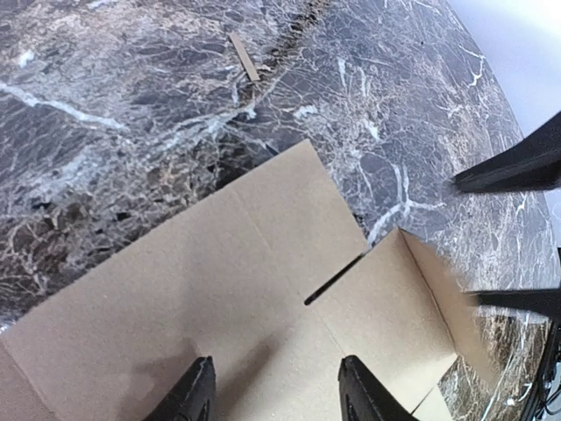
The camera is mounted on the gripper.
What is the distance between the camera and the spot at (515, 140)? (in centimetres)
Roughly 32.6 centimetres.
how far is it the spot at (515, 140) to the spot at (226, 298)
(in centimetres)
Around 44.7 centimetres.
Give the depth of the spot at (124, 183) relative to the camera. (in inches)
Approximately 3.9 inches.
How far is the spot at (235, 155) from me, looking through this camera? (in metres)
The spot at (235, 155) sits about 0.123 metres away.
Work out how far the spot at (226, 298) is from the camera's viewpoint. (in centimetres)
10.8 centimetres, roughly.
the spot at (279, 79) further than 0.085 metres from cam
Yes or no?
yes
